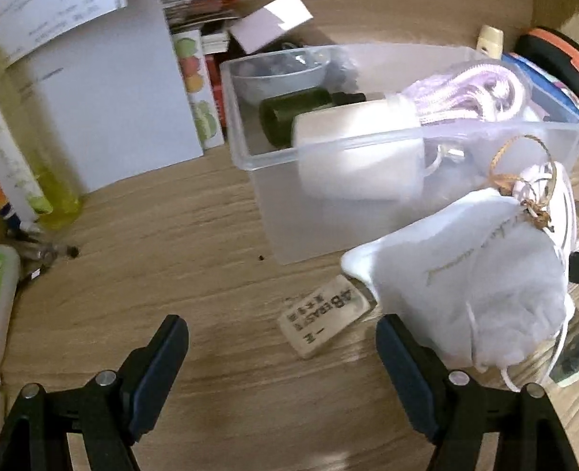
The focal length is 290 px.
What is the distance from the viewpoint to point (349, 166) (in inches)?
4.51

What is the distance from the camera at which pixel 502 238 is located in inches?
4.05

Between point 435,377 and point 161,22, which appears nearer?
point 435,377

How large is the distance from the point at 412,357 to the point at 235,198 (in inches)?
6.18

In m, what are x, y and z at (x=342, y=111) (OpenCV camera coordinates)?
(0.029, -0.068, 0.149)

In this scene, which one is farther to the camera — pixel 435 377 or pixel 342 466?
pixel 342 466

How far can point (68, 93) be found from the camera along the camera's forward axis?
0.538 ft

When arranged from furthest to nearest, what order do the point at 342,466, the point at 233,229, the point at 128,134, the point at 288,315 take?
the point at 128,134
the point at 233,229
the point at 288,315
the point at 342,466

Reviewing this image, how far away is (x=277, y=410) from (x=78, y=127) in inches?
10.00

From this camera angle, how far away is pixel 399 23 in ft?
0.945

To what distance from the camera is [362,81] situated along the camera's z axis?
0.244 metres

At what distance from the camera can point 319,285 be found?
0.150 metres

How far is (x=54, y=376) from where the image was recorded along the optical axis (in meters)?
0.117

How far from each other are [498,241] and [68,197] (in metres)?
0.305

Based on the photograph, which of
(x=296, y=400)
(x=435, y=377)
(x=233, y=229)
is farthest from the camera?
(x=233, y=229)

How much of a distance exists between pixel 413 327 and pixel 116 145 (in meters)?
0.253

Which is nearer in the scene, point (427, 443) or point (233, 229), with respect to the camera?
point (427, 443)

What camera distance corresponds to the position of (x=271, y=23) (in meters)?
0.215

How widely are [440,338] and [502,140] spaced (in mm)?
109

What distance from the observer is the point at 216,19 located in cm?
18.2

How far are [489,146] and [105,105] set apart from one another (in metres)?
0.266

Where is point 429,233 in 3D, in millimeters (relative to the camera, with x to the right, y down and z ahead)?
(68, -1, 130)

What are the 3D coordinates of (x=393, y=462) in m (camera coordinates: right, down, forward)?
(0.044, 0.093, 0.089)
